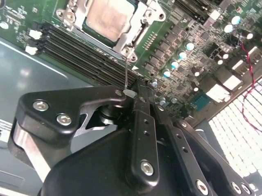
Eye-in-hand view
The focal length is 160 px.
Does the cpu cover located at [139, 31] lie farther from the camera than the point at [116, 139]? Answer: Yes
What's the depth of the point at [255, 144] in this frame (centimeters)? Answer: Looks like 14.1 cm.
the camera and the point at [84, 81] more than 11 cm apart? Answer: Yes
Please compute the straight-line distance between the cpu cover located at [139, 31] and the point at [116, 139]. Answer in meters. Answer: Approximately 0.136 m.
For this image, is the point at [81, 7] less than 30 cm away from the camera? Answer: Yes
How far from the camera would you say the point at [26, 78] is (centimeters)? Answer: The point at [26, 78] sits about 20.7 cm away.
